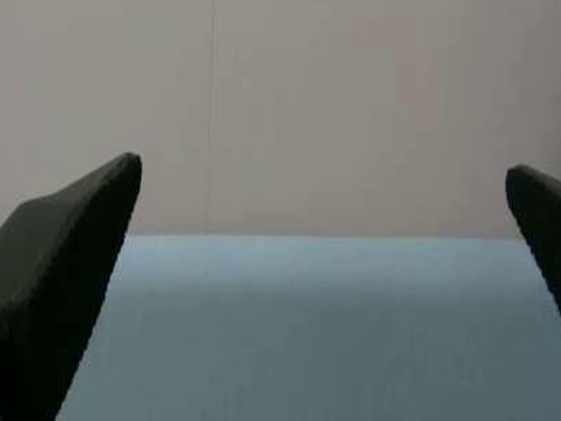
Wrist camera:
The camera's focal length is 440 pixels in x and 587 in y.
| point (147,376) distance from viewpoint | 53.4 centimetres |
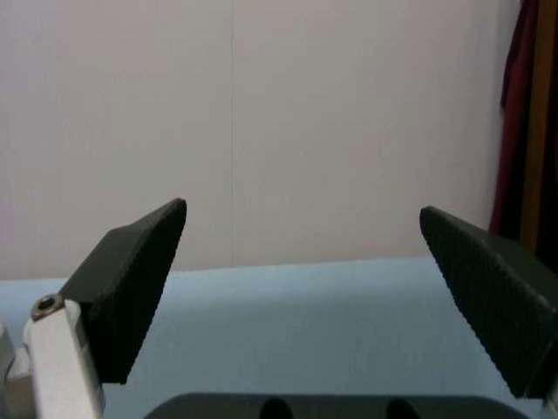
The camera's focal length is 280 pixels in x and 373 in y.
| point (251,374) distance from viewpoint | 53.4 centimetres |
